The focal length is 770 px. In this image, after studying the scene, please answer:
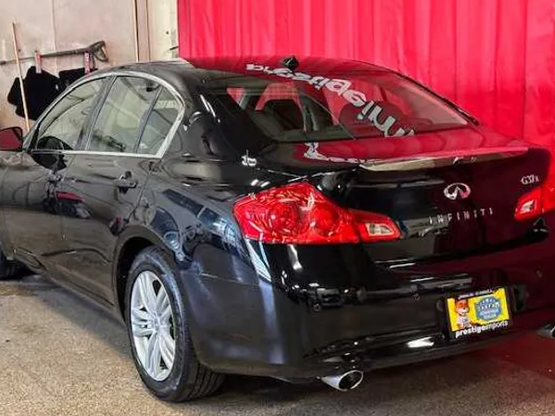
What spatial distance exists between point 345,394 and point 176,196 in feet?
3.34

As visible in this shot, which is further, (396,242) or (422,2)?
(422,2)

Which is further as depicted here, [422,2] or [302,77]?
[422,2]

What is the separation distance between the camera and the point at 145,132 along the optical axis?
10.2 ft

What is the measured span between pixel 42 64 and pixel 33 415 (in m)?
6.33

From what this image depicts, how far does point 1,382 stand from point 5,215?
136 centimetres

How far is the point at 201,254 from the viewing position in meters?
2.55

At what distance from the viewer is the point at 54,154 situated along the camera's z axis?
3.79 meters

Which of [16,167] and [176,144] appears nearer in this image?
[176,144]

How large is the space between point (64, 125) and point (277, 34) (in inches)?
105

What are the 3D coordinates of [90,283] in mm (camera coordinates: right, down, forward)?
(-837, 336, 3419)

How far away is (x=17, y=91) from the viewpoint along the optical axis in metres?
8.36

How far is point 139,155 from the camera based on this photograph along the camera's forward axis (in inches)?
121

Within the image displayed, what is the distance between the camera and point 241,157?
8.59ft

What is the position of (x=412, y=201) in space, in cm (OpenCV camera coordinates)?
(42, -2, 240)

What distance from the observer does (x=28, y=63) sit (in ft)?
27.6

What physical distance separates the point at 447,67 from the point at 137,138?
2.16m

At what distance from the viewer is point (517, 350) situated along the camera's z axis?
3.38 m

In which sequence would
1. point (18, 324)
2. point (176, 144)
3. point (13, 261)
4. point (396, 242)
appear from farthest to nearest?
point (13, 261) → point (18, 324) → point (176, 144) → point (396, 242)

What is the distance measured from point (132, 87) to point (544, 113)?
6.85ft

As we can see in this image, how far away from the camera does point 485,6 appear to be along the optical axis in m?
4.22

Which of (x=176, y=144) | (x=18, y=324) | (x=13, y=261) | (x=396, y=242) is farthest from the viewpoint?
(x=13, y=261)

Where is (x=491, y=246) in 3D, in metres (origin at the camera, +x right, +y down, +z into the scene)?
(0.71, 0.13, 2.55)
